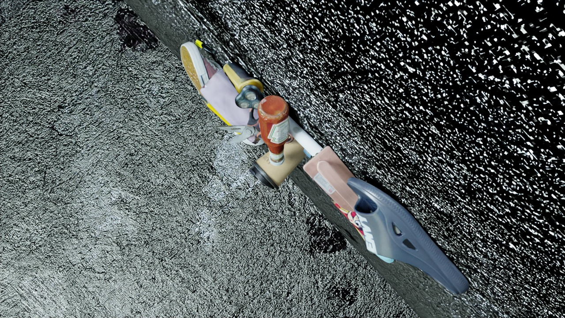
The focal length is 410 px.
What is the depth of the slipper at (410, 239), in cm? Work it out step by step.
Opposite edges: (347, 181), (460, 293)
True size parallel to the image plane ≈ 26.5 cm
Size in pixels = √((460 - 347)² + (293 - 181)²) = 159 px
Distance = focal length · true size / size in pixels = 410 · 26.5 / 159 = 68.3 cm
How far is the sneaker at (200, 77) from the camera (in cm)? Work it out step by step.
Opposite edges: (180, 53), (215, 111)
True size parallel to the image plane ≈ 19.5 cm
Size in pixels = √((215 - 180)² + (111 - 53)²) = 68 px
Distance = focal length · true size / size in pixels = 410 · 19.5 / 68 = 117.6 cm
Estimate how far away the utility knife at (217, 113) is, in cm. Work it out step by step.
Opposite edges: (199, 91), (243, 127)
True size parallel to the image plane ≈ 15.8 cm
Size in pixels = √((243 - 199)² + (127 - 91)²) = 57 px
Distance = focal length · true size / size in pixels = 410 · 15.8 / 57 = 113.6 cm
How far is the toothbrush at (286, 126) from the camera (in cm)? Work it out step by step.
Opposite edges: (265, 97), (312, 156)
True size parallel to the image plane ≈ 15.8 cm
Size in pixels = √((312 - 265)² + (156 - 97)²) = 75 px
Distance = focal length · true size / size in pixels = 410 · 15.8 / 75 = 86.4 cm
